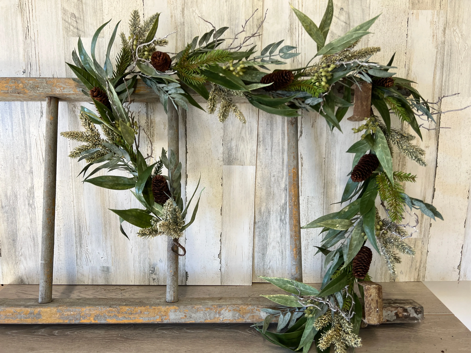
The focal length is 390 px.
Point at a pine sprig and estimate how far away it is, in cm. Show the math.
Pixel: (393, 193)
Opposite edges: (393, 172), (394, 221)
Span in the image = sqrt((394 - 393)^2 + (221 - 172)^2) = 49 px
True span: about 8.3 cm
Depth = focal length * true span / span in the image = 390 * 8.3 / 49 = 66.1 cm
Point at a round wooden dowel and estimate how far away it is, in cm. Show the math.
Pixel: (48, 198)
Opposite edges: (45, 301), (52, 97)
Span in the image = sqrt((52 - 45)^2 + (301 - 97)^2) = 204 px
True span: about 37.8 cm
Depth = focal length * true span / span in the image = 390 * 37.8 / 204 = 72.3 cm
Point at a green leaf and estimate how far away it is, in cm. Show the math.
Pixel: (292, 286)
Opposite edges: (258, 276), (318, 293)
Span in the image = sqrt((318 - 258)^2 + (293 - 276)^2) = 62 px
True span: about 11.1 cm
Depth = focal length * true span / span in the image = 390 * 11.1 / 62 = 69.8 cm
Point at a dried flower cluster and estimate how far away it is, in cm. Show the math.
Pixel: (391, 242)
Opposite edges: (377, 211), (395, 274)
Span in the image = sqrt((395 - 377)^2 + (274 - 211)^2) = 66 px
True span: about 11.1 cm
Depth = focal length * true span / span in the image = 390 * 11.1 / 66 = 65.6 cm
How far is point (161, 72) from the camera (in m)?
0.640
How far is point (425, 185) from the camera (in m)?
0.803
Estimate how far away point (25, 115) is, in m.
0.767
